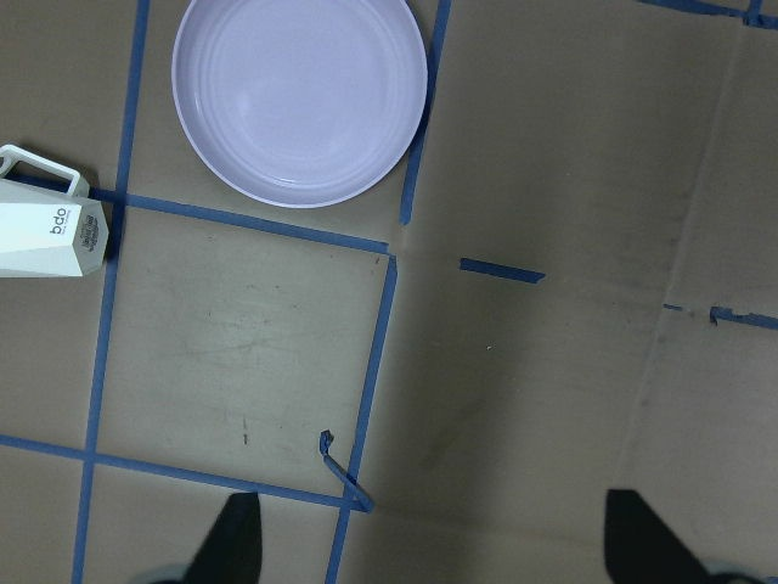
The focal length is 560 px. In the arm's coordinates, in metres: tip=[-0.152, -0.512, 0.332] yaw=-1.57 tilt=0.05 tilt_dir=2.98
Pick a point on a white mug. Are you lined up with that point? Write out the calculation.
White mug: at (52, 230)
Where the gripper would land: (409, 300)
Error right in the image: about -0.269 m
Error up in the image: about 0.066 m
Image right, in the arm's axes = (cos(yaw), sin(yaw)) = (cos(-1.57), sin(-1.57)) = (0.001, -1.000)
Image up, in the arm's axes = (-sin(yaw), cos(yaw)) = (1.000, 0.001)
Move = error right * image right + error up * image up = -0.269 * (0.001, -1.000) + 0.066 * (1.000, 0.001) = (0.066, 0.269) m
Target = tip + move = (-0.152, -0.512) + (0.066, 0.269) = (-0.086, -0.243) m
Length of the move = sqrt(0.066^2 + 0.269^2) = 0.277 m
Lined up (within 0.02 m)? 0.277 >= 0.02, so no
